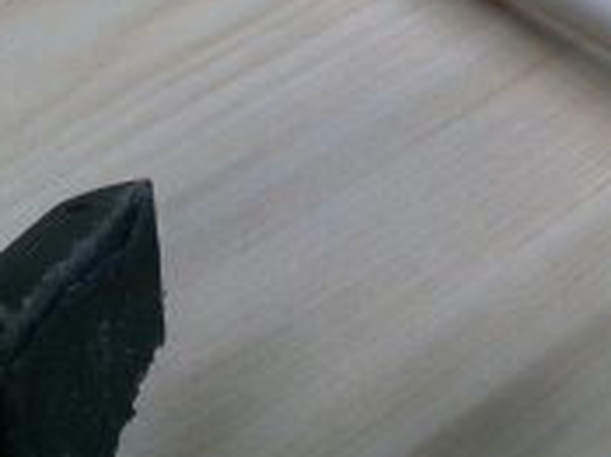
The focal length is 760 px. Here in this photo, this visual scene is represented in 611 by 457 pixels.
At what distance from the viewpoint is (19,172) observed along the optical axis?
0.138 meters

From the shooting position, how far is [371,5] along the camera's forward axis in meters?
0.156

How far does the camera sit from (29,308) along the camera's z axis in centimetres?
7.1

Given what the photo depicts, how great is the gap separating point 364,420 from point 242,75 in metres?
0.069

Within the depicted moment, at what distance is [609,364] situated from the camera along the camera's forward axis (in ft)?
0.409

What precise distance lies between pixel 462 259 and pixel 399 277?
0.012 meters

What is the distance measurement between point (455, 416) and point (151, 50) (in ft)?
0.291

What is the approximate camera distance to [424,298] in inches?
5.09

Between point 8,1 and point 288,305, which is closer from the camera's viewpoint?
point 288,305

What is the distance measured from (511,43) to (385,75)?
0.093 feet

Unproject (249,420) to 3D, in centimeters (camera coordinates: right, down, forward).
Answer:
(-0.8, 2.9, 12.1)

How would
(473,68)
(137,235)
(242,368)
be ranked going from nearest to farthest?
(137,235)
(242,368)
(473,68)

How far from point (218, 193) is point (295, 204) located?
0.014 metres

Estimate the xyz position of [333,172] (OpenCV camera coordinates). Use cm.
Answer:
(0.5, -1.0, 13.9)

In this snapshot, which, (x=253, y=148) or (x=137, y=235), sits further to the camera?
(x=253, y=148)

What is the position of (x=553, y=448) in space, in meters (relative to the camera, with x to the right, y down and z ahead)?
(0.039, 0.035, 0.119)

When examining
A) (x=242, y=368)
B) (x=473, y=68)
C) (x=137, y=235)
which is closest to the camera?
(x=137, y=235)

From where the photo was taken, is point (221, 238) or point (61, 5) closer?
point (221, 238)

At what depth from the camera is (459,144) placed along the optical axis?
142mm

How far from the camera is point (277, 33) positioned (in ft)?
0.500

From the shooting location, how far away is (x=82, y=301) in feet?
0.257

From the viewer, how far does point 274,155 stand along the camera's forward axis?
0.461 feet
